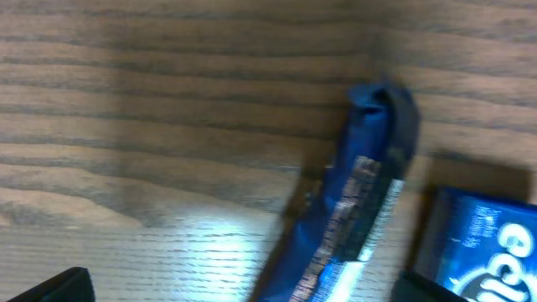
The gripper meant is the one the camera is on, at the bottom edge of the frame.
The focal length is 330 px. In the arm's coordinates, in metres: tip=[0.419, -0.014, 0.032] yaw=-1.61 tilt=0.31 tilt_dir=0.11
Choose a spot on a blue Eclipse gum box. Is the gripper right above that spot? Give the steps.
Blue Eclipse gum box: at (489, 251)
Where the gripper would land: (241, 236)
Offset right in the picture ≈ 0.086 m
Offset up in the picture ≈ 0.005 m (as if seen from straight overhead; perspective puts the point's pixel below the landing spot)
Picture right, in the arm's axes = (cos(yaw), sin(yaw)) = (cos(-1.61), sin(-1.61)) = (-0.039, -0.999)
Picture up, in the arm's axes = (-sin(yaw), cos(yaw)) = (0.999, -0.039)
Move = offset right × picture right + offset up × picture up = 0.086 × (-0.039, -0.999) + 0.005 × (0.999, -0.039) = (0.002, -0.086) m
New position = tip + move = (0.419, -0.014) + (0.002, -0.086) = (0.421, -0.100) m
Distance to move = √(0.002² + (-0.086)²) = 0.086 m
Lined up (within 0.02 m)? 0.086 ≥ 0.02, so no
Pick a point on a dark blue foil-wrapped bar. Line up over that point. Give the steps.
Dark blue foil-wrapped bar: at (338, 231)
Where the gripper would land: (241, 236)
Offset right in the picture ≈ 0.034 m
Offset up in the picture ≈ 0.013 m
Picture right, in the arm's axes = (cos(yaw), sin(yaw)) = (cos(-1.61), sin(-1.61)) = (-0.039, -0.999)
Picture up, in the arm's axes = (-sin(yaw), cos(yaw)) = (0.999, -0.039)
Move = offset right × picture right + offset up × picture up = 0.034 × (-0.039, -0.999) + 0.013 × (0.999, -0.039) = (0.012, -0.034) m
New position = tip + move = (0.419, -0.014) + (0.012, -0.034) = (0.431, -0.048) m
Distance to move = √(0.012² + (-0.034)²) = 0.036 m
Lined up to begin with (within 0.02 m)? 0.036 ≥ 0.02, so no
